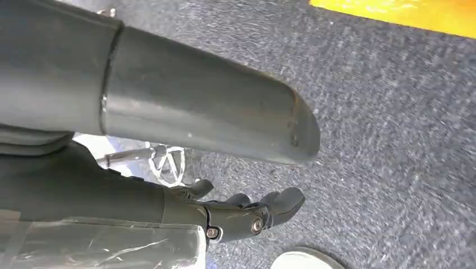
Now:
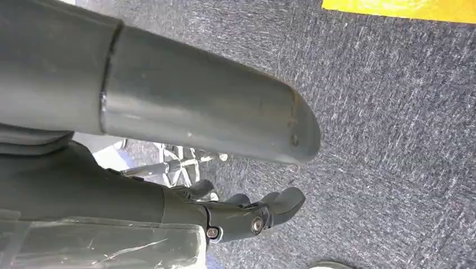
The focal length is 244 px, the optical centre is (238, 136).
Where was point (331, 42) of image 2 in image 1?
[316, 39]
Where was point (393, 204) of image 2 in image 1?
[363, 197]
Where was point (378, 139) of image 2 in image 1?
[353, 136]
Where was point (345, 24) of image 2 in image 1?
[330, 22]
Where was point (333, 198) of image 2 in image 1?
[310, 189]
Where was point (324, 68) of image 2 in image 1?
[308, 64]
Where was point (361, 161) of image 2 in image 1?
[337, 155]
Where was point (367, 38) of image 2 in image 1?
[350, 39]
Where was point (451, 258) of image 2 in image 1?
[408, 245]
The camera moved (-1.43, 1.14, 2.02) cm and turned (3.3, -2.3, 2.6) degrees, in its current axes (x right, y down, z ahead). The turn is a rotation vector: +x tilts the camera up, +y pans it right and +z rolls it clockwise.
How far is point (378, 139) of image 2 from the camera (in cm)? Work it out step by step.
Match in image 1: (353, 136)
Lens distortion: small
Without the rotation = (353, 136) rotated by (-3.3, 2.3, -2.6) degrees = (366, 145)
Shift in x = 366 - 378 = -12 px
Pixels from centre = 366 - 238 = 128 px
Depth = (focal length * move right - pixels from centre * move ahead) / shift = (244 * (-1.43) - 128 * 2.02) / (-12) = (-348.92 - 258.56) / (-12) = -607.48 / (-12) = 50.6 cm
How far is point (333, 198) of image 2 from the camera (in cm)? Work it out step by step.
Match in image 1: (310, 189)
Lens distortion: small
Without the rotation = (310, 189) rotated by (-3.3, 2.3, -2.6) degrees = (325, 201)
Shift in x = 325 - 333 = -8 px, too small to triangulate
Estimated depth ~ 59.3 cm
